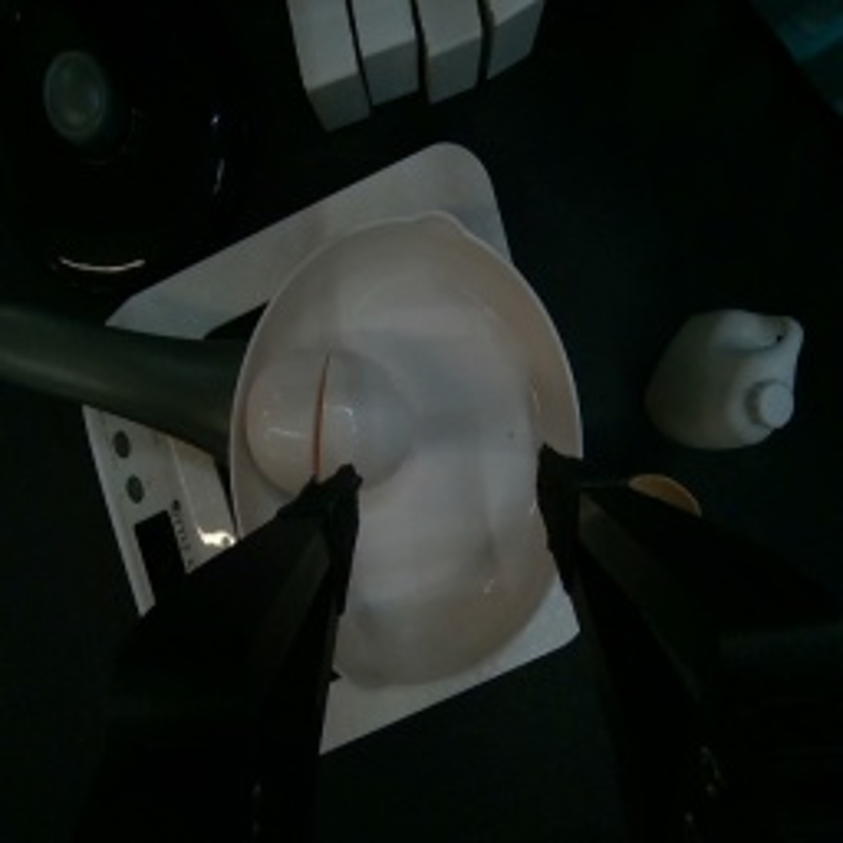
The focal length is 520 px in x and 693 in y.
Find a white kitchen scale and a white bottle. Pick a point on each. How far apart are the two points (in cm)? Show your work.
White kitchen scale: pixel (439, 182), depth ≈ 21.0 cm
White bottle: pixel (735, 373), depth ≈ 17.7 cm
Difference in the image plane ≈ 11.8 cm
Depth difference = 21.0 - 17.7 = 3.3 cm
Distance = √(difference in the image plane² + depth difference²) = √(11.8² + 3.3²) = 12.3 cm
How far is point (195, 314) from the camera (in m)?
0.223
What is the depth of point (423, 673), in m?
0.187
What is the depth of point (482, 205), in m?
0.201
